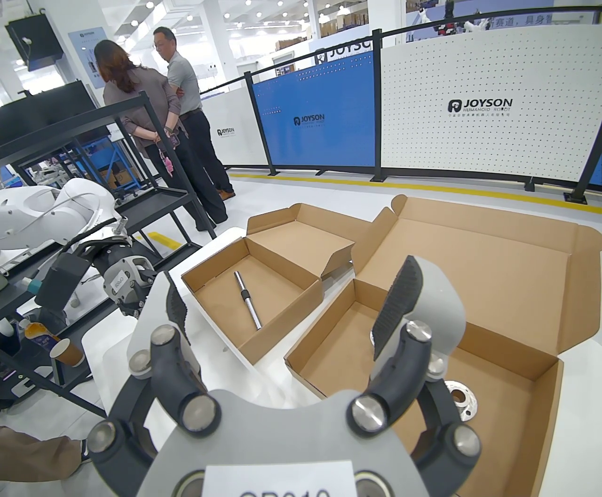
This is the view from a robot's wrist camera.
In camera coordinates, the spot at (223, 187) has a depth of 236.8cm.
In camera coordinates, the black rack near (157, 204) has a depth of 77.2cm.
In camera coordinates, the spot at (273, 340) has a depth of 44.4cm.
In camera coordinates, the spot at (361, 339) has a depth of 40.8cm.
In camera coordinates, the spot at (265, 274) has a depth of 60.4cm.
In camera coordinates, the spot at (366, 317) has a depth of 43.8cm.
